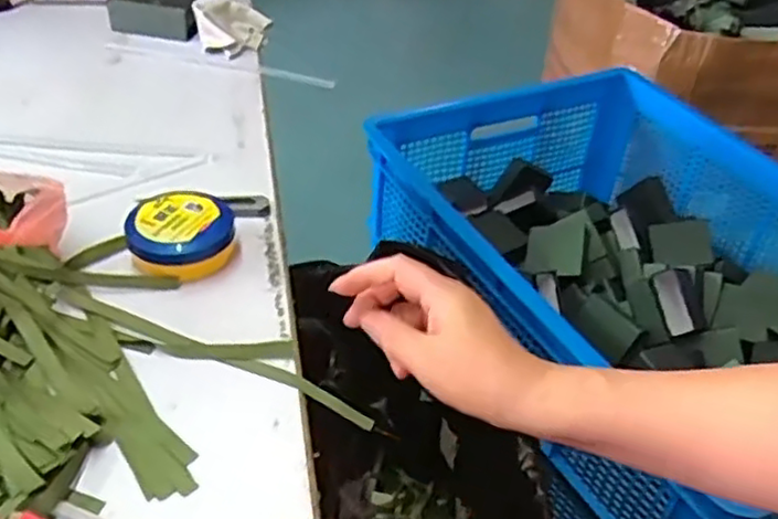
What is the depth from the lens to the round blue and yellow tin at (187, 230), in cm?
51.6
